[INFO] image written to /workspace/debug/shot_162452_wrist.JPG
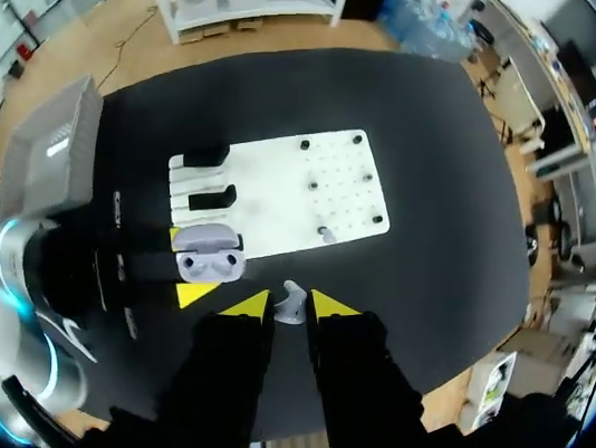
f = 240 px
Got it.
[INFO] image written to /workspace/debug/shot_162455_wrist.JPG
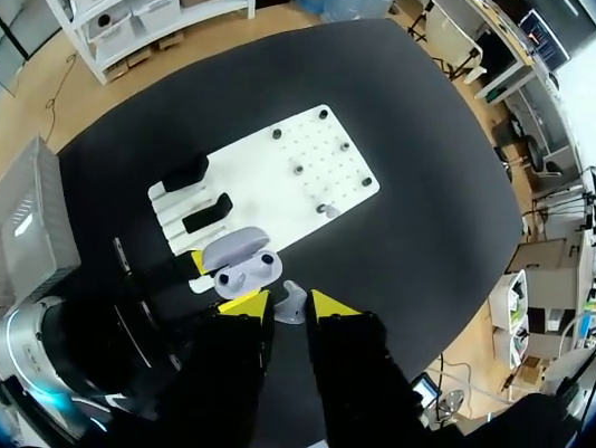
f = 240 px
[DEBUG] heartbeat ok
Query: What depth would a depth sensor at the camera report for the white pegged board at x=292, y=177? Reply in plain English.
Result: That's 0.311 m.
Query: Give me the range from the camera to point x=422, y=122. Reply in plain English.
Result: About 0.370 m.
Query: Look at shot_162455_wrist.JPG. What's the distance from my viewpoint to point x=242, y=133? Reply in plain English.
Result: It's roughly 0.310 m from the lens.
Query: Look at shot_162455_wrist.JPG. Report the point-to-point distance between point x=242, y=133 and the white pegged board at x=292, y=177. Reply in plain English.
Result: Close to 0.097 m.
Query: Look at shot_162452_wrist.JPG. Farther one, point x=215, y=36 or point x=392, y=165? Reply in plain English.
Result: Point x=215, y=36 lies farther out.
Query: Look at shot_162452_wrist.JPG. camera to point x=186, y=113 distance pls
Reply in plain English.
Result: That's 0.313 m.
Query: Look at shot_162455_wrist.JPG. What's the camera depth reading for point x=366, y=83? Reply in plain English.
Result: 0.358 m, roughly.
